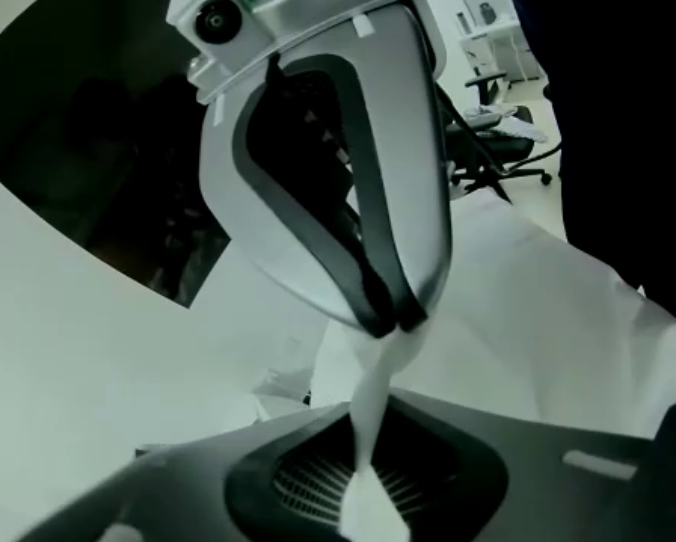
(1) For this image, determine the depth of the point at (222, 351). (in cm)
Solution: It's 89.0 centimeters away.
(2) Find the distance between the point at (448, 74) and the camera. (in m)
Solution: I'd estimate 0.988 meters.
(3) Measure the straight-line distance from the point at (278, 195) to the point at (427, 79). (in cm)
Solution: Straight line: 6.4 centimeters.
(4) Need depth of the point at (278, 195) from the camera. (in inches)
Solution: 3.0 inches.
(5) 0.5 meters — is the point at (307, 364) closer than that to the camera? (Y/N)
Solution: N
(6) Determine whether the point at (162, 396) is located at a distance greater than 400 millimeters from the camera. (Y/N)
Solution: Y
